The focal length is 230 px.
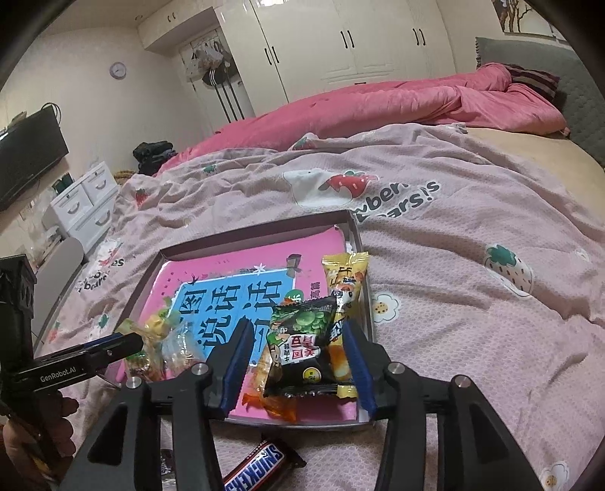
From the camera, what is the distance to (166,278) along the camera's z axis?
12.28 inches

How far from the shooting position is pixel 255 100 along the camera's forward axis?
2.037 metres

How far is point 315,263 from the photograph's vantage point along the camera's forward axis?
0.253 m

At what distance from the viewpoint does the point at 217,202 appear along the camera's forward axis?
0.411 m

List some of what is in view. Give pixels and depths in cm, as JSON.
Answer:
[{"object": "orange packet", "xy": [275, 404], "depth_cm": 13.7}, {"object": "yellow packet", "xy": [346, 279], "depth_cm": 17.6}]

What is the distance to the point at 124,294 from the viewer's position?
30.9 centimetres

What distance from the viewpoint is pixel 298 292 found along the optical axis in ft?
0.761

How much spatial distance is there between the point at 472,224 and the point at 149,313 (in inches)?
16.50

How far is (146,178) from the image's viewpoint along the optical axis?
0.627 m

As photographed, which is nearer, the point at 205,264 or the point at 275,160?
the point at 205,264

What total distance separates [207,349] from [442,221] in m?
0.285

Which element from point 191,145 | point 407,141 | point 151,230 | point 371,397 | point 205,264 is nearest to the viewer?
point 371,397

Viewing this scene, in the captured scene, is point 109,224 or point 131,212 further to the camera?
point 109,224

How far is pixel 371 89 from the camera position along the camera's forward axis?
0.959 m

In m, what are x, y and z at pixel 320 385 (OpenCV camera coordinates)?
(0.012, 0.072, 0.123)

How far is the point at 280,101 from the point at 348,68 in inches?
32.38

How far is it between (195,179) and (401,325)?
0.589m

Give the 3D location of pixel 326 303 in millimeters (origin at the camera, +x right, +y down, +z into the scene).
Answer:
(19, 28, 160)
